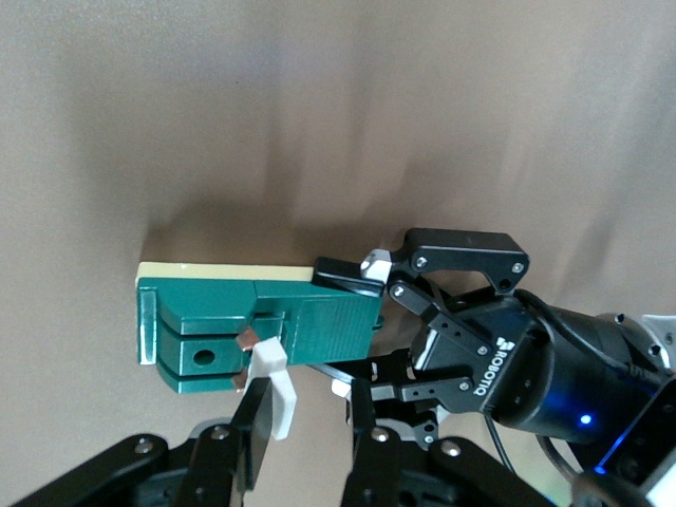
> How far is the surface at <223, 146> from where the picture was taken in meters? Round it. Answer in JSON.
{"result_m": 0.19}
> Let me know the depth of the surface at <515, 17>. (Unit: meters) Round it. Answer in JSON.
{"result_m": 0.20}
> Could you work out the distance between the surface at <145, 410> and the surface at <223, 146> in meters? Round it. Answer in JSON.
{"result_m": 0.16}
> Which object lies further away from the lens, the surface at <251, 439> or the surface at <145, 410>? Answer in JSON.
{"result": "surface at <145, 410>"}
> Give me the direct distance from the surface at <515, 17> to the surface at <251, 439>. (Unit: meters) Round it. Answer in JSON.
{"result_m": 0.23}
> Not the pixel distance, the real one: how far is the surface at <575, 282> from the surface at <370, 256> in meters? Round it. Answer in JSON.
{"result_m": 0.18}
